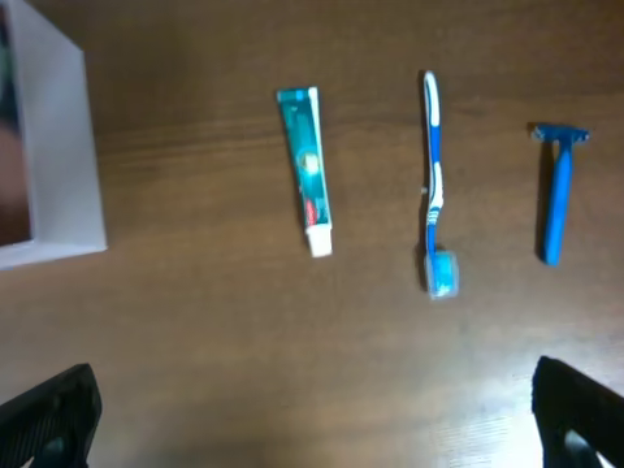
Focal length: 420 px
[INFO] in-plane offset from the tool axis to the green toothpaste tube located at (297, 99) (centimetres; use signs: + is right and up): (-0.5, 2.4)
[INFO] the green toothpaste tube forward separation from fingertips along the gripper's pointing direction (centimetres): 31.0
